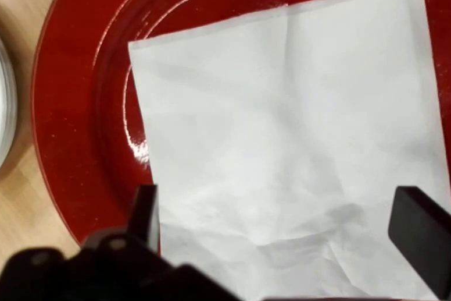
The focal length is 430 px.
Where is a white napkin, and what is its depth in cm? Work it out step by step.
Position in the image: (289, 117)
Endpoints: (152, 177), (443, 134)
Apparent size = sqrt((443 - 152)^2 + (177 - 134)^2) = 294 px
Real size: about 16.4 cm
Distance = focal length * real size / apparent size = 430 * 16.4 / 294 = 24.0 cm
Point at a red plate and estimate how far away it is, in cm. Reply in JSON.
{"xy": [65, 96], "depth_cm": 26.3}
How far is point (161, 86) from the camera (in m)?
0.26
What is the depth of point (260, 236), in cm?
25.9
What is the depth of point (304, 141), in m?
0.25
